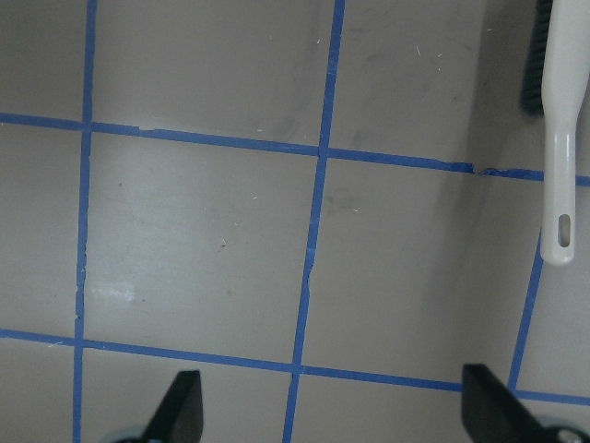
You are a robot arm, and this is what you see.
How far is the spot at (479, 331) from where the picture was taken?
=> 46.2 centimetres
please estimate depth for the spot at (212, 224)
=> 45.2 centimetres
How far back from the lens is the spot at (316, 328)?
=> 46.7 centimetres
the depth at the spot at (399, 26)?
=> 41.4 centimetres
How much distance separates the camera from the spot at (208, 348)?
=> 47.5 centimetres
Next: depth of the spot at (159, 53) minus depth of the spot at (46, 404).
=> -6.9 centimetres
